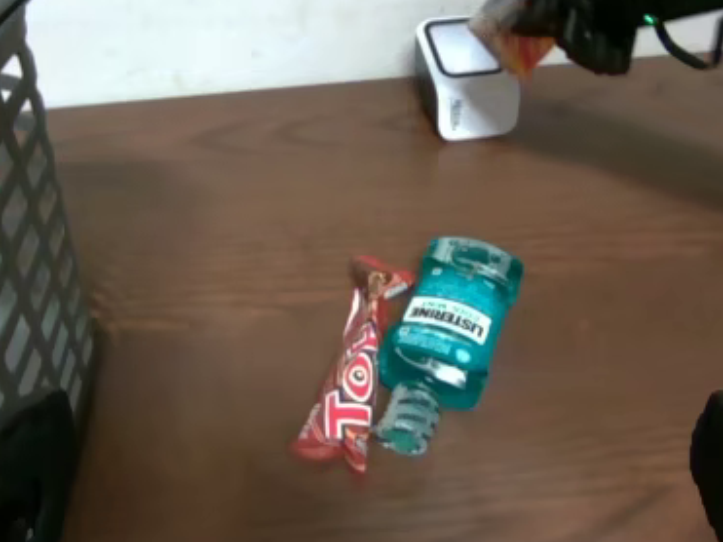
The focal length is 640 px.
Edge to edge, the teal bottle spans 2.6 in.
The distance between the camera and the red wrapper at 330,437 comes out to 14.8 in.
